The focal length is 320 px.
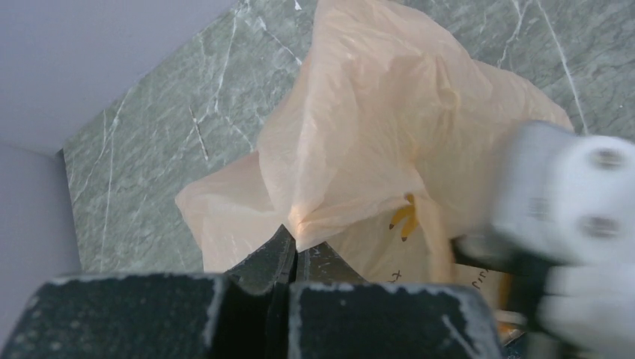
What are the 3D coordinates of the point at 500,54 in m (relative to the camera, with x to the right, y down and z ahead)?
(0.201, -0.138, 0.350)

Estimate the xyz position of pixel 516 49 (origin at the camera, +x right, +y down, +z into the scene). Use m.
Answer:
(0.215, -0.142, 0.345)

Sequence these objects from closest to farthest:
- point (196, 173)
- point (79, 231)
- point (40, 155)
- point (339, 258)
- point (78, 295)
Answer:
point (78, 295) → point (339, 258) → point (196, 173) → point (79, 231) → point (40, 155)

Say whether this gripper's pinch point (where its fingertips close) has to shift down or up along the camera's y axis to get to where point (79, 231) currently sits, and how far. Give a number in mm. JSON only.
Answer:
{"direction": "down", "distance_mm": 66}

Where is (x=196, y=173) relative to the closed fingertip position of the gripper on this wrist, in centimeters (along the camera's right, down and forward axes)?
(-16.8, -2.9, 31.8)

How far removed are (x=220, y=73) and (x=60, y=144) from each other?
374 mm

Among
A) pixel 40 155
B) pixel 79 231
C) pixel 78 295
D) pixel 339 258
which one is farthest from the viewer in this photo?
pixel 40 155

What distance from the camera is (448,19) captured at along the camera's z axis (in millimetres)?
381

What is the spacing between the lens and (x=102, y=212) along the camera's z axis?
521 millimetres

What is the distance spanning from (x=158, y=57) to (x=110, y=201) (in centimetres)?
25.5

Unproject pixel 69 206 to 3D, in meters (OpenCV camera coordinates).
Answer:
(-0.451, 0.046, 0.583)

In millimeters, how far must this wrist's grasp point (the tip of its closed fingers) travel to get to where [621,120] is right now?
332

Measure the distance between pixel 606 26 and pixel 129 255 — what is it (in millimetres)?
646

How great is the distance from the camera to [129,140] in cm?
53.8

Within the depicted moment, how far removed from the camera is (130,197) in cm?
50.7

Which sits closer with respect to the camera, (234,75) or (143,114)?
(234,75)

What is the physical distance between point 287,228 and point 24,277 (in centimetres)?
56.4

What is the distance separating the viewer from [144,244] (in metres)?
0.473

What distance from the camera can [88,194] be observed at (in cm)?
54.5

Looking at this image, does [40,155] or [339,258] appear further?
[40,155]

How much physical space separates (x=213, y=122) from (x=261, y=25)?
0.544 ft

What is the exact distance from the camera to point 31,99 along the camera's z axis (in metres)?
0.521

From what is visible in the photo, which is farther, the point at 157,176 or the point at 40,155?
the point at 40,155

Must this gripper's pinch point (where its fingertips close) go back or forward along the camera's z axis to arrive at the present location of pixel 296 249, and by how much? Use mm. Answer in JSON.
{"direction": "back", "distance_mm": 50}

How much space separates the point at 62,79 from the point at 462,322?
66.8 centimetres

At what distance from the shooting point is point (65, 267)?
52.7cm

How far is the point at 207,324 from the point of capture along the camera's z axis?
0.032 meters
